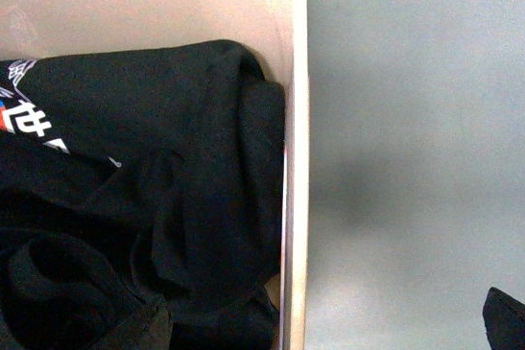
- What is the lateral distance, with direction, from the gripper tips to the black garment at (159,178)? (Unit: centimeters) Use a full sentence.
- The lateral move that lines the hand up with the black garment at (159,178) is 10 centimeters left.
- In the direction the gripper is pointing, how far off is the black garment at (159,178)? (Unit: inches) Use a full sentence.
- Along the tool axis, the black garment at (159,178) sits beyond the tool tip by 6 inches.
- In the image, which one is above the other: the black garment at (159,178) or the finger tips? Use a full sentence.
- In the image, the black garment at (159,178) is above the finger tips.
